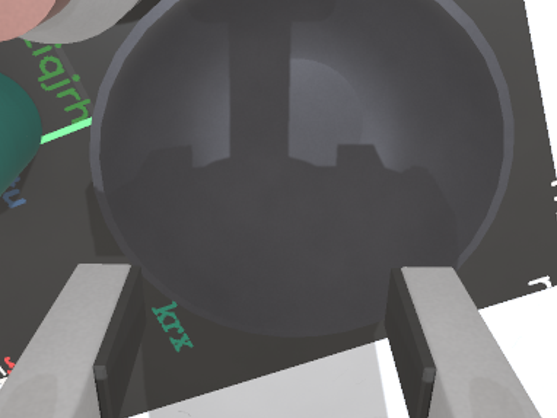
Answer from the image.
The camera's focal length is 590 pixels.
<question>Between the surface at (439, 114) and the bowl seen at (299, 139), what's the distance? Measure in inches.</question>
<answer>2.0 inches</answer>
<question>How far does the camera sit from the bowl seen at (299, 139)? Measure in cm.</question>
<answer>22.3 centimetres</answer>
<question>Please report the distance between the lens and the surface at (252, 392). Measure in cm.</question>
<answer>29.0 centimetres</answer>
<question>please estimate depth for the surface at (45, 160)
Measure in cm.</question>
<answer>22.8 centimetres</answer>
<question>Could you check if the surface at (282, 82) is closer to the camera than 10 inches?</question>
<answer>yes</answer>
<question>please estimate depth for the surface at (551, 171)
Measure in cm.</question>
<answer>23.8 centimetres</answer>
